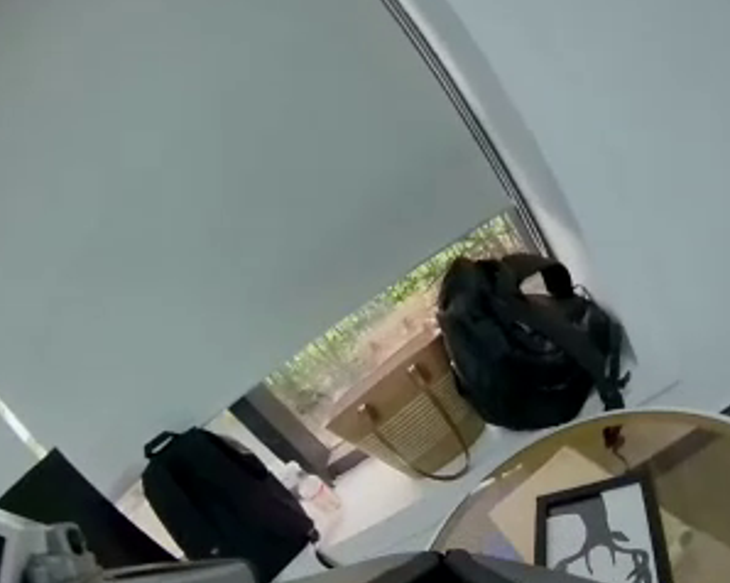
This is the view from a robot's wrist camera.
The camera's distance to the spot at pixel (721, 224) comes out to 57.3 cm.
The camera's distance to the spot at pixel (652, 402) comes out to 67.8 cm.
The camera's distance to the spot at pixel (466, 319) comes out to 63.2 cm.
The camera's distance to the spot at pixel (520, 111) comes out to 59.5 cm.
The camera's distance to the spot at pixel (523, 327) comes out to 58.1 cm.
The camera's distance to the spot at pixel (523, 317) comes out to 58.7 cm.
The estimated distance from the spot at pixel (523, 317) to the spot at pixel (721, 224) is 51.8 cm.
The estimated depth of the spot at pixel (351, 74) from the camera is 82.4 cm.
